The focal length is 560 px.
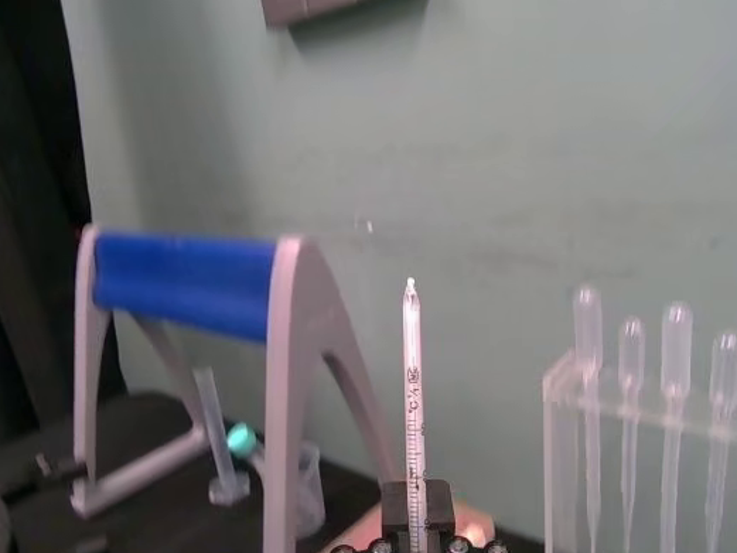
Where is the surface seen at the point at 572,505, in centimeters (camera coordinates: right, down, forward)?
(13.8, 15.5, 36.7)

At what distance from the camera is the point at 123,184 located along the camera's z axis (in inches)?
50.00

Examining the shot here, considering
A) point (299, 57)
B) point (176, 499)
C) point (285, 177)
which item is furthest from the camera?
point (285, 177)

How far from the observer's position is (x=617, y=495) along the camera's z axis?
24.96 inches

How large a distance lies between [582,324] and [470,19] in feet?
1.495

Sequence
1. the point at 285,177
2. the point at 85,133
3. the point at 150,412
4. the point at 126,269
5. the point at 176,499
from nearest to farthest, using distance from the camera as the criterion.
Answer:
the point at 126,269 → the point at 176,499 → the point at 150,412 → the point at 285,177 → the point at 85,133

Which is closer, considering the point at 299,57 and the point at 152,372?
the point at 299,57

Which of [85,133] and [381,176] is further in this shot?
[85,133]

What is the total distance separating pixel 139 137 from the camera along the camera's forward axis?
3.833 feet

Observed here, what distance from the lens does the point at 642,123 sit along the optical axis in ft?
1.800

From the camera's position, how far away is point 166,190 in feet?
3.808

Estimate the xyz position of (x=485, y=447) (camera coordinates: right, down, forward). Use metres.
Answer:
(0.168, 0.246, 0.785)

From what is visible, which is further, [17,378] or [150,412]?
[17,378]

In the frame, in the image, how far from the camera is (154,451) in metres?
0.659

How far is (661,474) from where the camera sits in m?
0.598

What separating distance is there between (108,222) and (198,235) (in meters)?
0.379

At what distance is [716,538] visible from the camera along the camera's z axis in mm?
309

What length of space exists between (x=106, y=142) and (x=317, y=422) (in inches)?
30.97

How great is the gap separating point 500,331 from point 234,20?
24.92 inches

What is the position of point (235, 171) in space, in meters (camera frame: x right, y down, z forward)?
(-0.233, -0.184, 0.993)

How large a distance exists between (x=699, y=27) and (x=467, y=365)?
47.1cm

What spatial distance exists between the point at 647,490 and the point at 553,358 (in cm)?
17.8

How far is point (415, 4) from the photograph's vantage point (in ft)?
2.231
